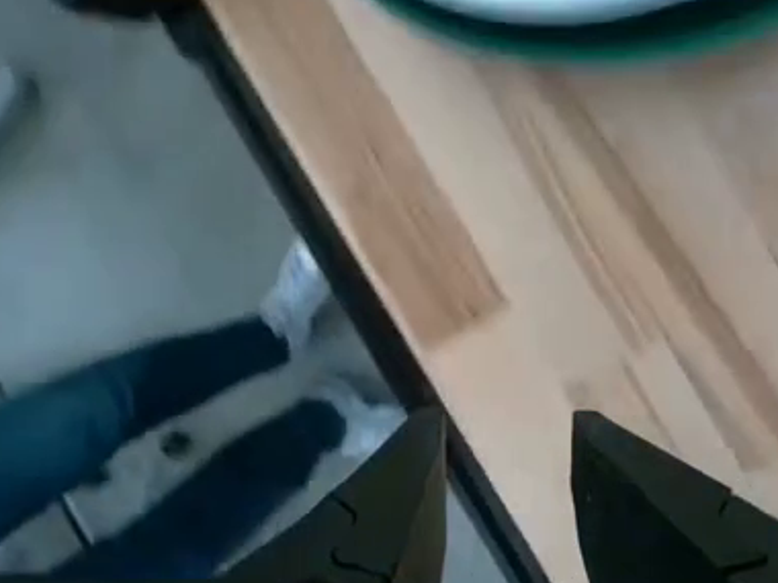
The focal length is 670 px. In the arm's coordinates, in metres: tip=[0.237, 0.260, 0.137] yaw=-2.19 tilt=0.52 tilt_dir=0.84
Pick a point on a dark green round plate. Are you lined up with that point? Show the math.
Dark green round plate: pixel (551, 41)
Going straight down, the gripper lands at: (682, 279)
Error right in the picture ≈ -0.032 m
Error up in the picture ≈ 0.071 m
Picture right, in the arm's axes = (cos(yaw), sin(yaw)) = (cos(-2.19), sin(-2.19)) = (-0.580, -0.814)
Picture up, in the arm's axes = (-sin(yaw), cos(yaw)) = (0.814, -0.580)
Move = error right × picture right + error up × picture up = -0.032 × (-0.580, -0.814) + 0.071 × (0.814, -0.580) = (0.076, -0.015) m
Target = tip + move = (0.237, 0.260) + (0.076, -0.015) = (0.313, 0.245) m
Length of the move = √(0.076² + (-0.015)²) = 0.077 m
Lined up (within 0.02 m)? 0.077 ≥ 0.02, so no
